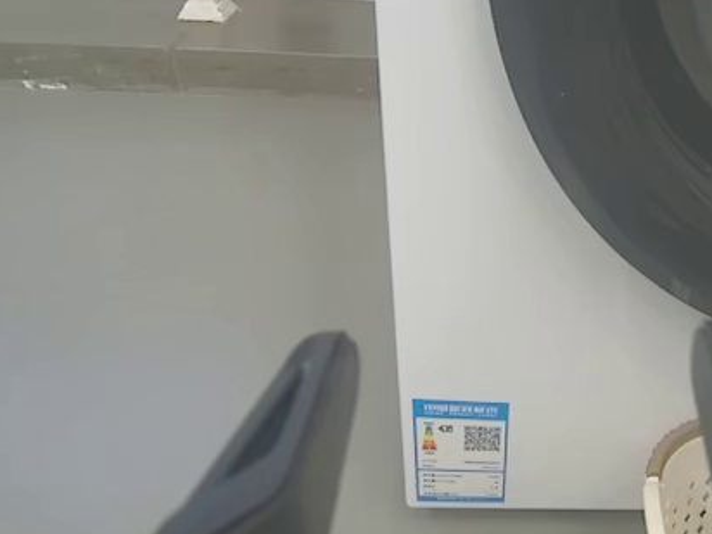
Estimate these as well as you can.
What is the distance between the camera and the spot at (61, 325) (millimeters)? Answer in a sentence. I'd say 884 millimeters.
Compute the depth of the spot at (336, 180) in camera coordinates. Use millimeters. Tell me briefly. About 1076 millimeters from the camera.
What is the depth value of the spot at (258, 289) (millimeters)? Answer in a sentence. Its depth is about 908 millimeters.
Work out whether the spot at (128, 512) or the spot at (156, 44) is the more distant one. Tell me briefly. The spot at (156, 44), I'd say.
